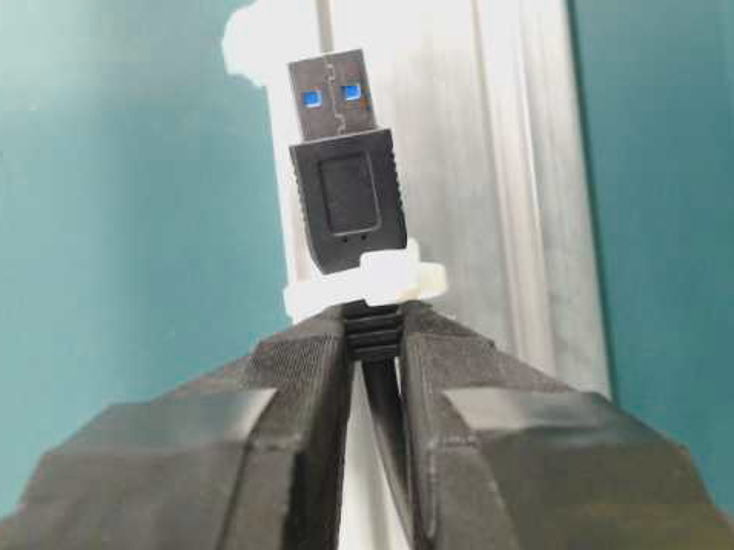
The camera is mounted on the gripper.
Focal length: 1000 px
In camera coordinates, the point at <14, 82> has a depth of 216 mm.
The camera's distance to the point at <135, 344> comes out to 215 mm.
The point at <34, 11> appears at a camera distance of 217 mm.
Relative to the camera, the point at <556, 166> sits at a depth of 202 mm.
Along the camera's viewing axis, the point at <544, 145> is 202 mm out.
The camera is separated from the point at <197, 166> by 218 mm.
